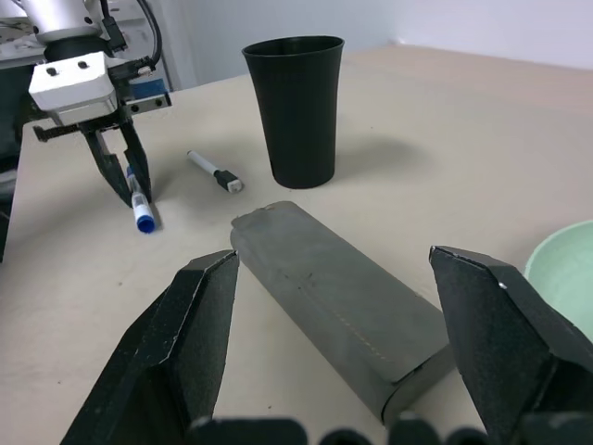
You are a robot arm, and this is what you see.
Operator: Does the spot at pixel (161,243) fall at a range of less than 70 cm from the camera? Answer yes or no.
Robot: yes
